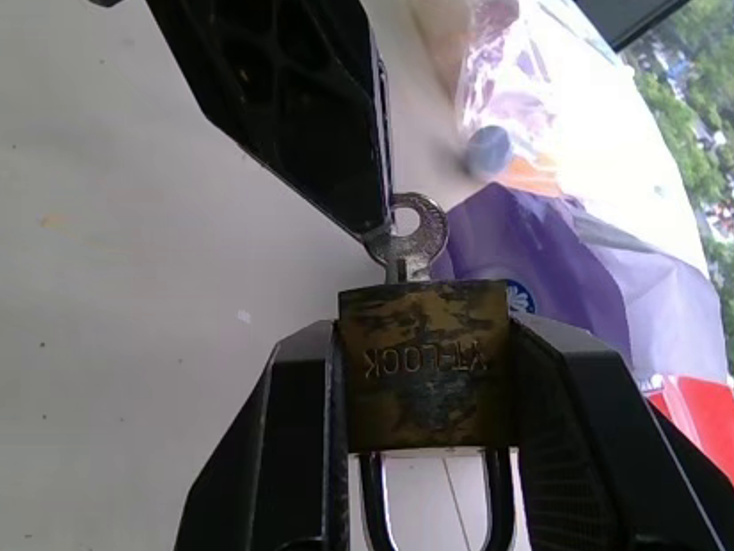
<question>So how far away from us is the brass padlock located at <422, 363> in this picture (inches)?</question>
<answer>about 3.7 inches</answer>
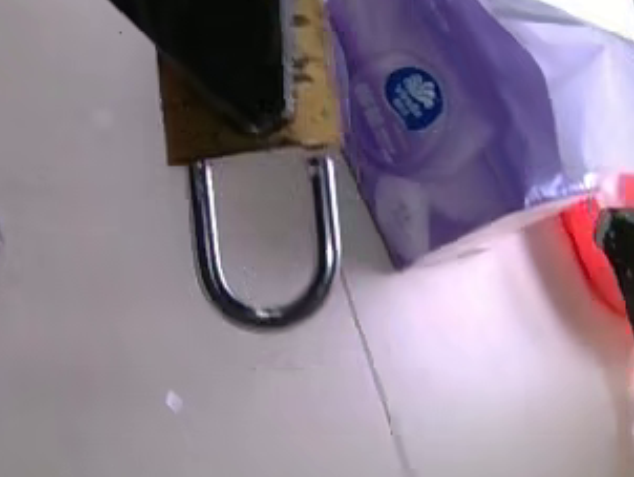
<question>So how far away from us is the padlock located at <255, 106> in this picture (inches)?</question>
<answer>about 4.4 inches</answer>
